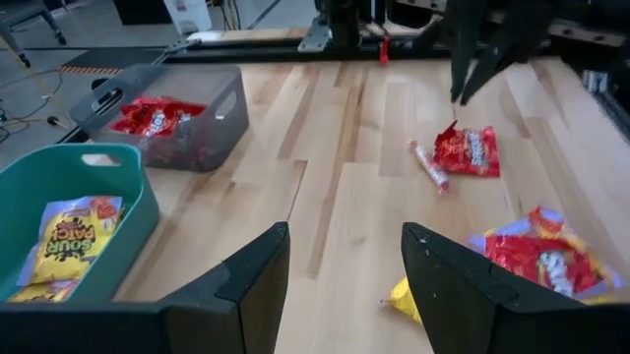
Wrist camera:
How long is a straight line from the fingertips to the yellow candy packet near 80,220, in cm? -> 31.1
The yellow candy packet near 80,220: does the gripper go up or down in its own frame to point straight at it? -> down
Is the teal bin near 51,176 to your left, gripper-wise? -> Yep.
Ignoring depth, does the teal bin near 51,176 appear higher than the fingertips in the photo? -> Yep.
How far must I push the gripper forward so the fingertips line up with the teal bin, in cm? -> 22.6
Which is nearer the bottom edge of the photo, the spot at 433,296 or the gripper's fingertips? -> The spot at 433,296.
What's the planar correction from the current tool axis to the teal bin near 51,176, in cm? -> left by 30.1 / down by 5.8
